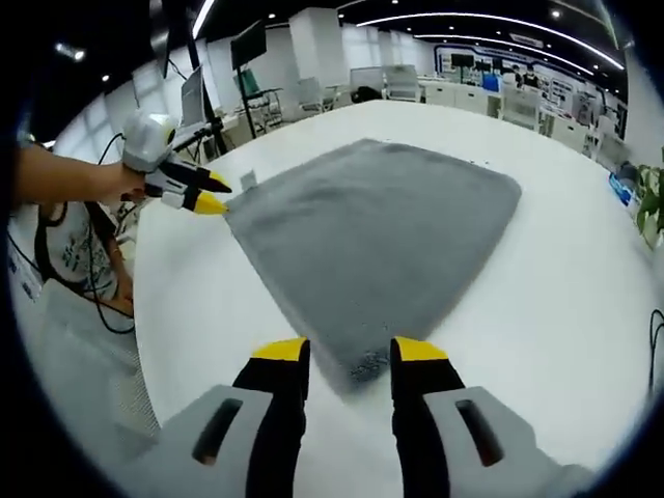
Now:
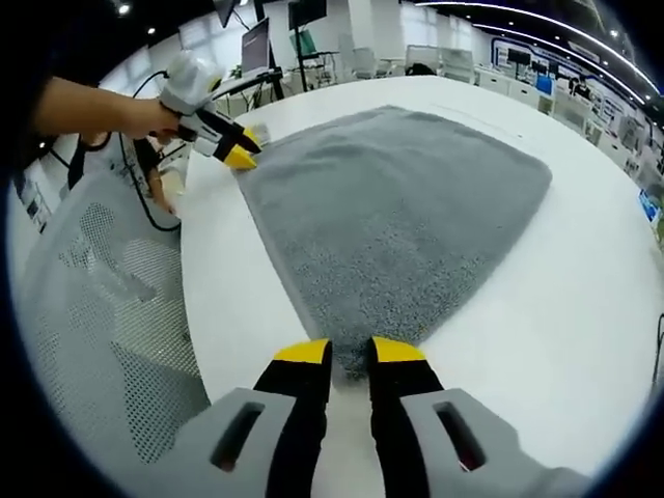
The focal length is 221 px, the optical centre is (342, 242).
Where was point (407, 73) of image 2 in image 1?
[353, 98]
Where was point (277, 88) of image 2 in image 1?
[219, 140]
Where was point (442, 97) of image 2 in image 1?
[384, 129]
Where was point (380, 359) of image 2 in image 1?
on the gripper
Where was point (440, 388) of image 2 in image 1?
on the gripper
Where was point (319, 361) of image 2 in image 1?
on the gripper
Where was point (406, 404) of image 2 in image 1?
on the gripper
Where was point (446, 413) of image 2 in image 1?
on the gripper
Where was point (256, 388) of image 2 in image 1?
on the gripper
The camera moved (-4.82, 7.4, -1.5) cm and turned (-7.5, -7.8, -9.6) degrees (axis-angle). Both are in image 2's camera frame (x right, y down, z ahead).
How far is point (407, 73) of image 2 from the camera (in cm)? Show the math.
Match in image 1: (353, 98)
Lens distortion: too large to triangulate
Depth ≈ 196.6 cm
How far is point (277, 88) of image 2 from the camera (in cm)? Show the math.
Match in image 1: (219, 140)
Lens distortion: too large to triangulate
Depth ≈ 77.1 cm
